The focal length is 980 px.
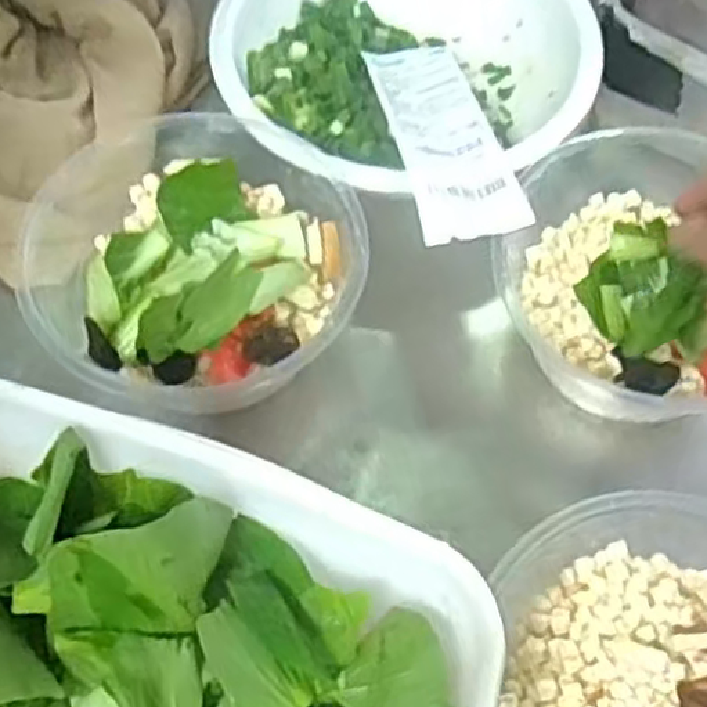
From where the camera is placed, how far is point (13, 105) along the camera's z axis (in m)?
0.555

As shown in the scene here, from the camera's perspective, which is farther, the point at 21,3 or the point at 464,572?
the point at 21,3

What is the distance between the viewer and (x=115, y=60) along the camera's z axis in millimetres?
576

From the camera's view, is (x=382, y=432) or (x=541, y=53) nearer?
(x=382, y=432)

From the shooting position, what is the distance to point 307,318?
1.640ft

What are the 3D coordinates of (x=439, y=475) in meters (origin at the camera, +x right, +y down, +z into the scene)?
(0.045, 0.063, 0.503)

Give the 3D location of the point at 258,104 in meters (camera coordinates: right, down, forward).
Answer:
(-0.052, -0.138, 0.555)

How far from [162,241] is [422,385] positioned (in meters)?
0.156

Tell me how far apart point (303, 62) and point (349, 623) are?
378 mm

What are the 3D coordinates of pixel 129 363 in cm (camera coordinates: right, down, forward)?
(-11.2, 0.5, 49.4)

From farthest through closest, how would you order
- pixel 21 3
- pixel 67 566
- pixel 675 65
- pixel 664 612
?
pixel 21 3 → pixel 675 65 → pixel 664 612 → pixel 67 566

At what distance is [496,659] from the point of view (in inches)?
12.66

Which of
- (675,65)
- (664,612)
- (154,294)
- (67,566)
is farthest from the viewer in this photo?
(675,65)

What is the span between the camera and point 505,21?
2.083 ft

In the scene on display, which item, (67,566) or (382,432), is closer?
(67,566)

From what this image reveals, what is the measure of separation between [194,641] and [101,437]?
0.076 metres

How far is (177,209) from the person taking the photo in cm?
51.2

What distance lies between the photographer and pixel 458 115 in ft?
1.791

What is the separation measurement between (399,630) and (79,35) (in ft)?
1.382

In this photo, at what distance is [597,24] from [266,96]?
197 mm

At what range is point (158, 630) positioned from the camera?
0.327 meters

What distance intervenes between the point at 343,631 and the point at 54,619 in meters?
0.099

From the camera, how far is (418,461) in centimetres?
50.2
